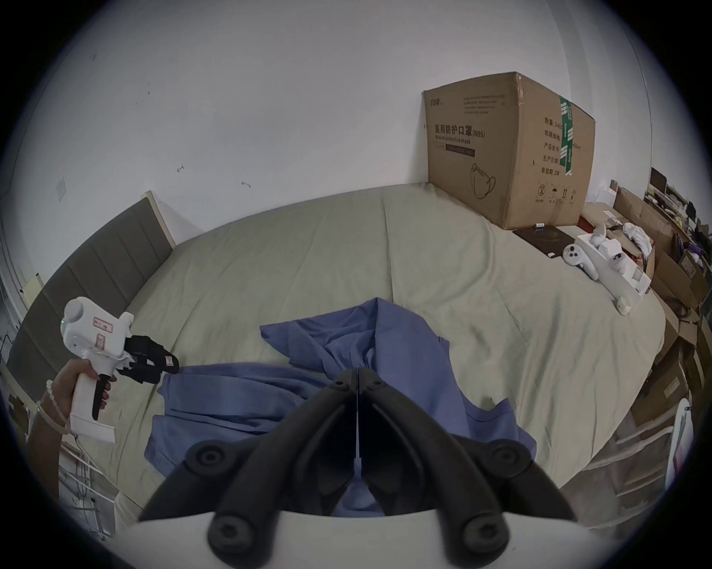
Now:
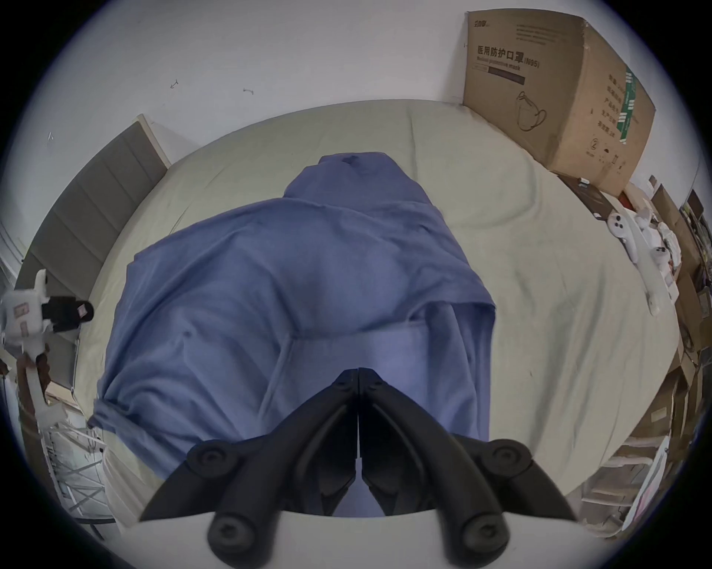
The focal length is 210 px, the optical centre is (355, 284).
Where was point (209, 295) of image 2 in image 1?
[240, 369]
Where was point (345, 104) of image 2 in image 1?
[330, 197]
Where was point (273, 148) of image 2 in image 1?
[274, 244]
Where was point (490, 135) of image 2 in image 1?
[452, 210]
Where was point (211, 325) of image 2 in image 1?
[245, 391]
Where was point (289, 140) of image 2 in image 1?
[286, 237]
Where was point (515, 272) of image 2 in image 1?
[471, 329]
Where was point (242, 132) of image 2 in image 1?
[242, 222]
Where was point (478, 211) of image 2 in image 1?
[439, 288]
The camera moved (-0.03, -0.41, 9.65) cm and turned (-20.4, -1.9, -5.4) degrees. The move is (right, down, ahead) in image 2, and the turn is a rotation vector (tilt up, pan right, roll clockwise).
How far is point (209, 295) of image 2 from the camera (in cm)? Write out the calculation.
Match in image 1: (240, 369)
Lens distortion: too large to triangulate
Depth by eye ~ 21.3 cm
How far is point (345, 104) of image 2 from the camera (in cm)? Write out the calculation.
Match in image 1: (330, 197)
Lens distortion: too large to triangulate
Depth by eye ~ 62.3 cm
